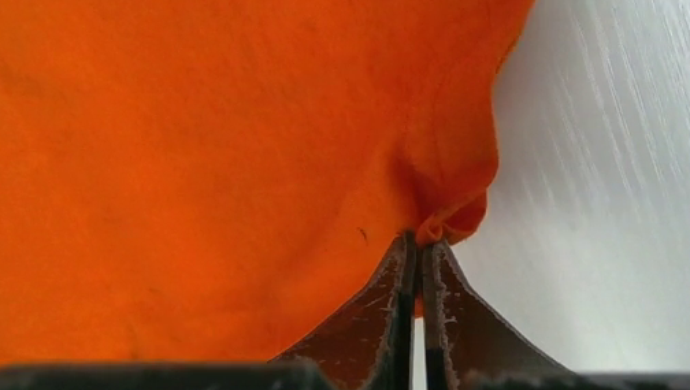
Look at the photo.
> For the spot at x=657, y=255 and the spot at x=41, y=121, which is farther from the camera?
The spot at x=41, y=121 is the farther one.
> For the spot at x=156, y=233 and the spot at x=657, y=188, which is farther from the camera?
The spot at x=156, y=233 is the farther one.
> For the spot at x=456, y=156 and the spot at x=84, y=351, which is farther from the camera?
The spot at x=84, y=351 is the farther one.
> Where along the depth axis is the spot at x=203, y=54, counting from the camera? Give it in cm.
That's 18.5 cm.
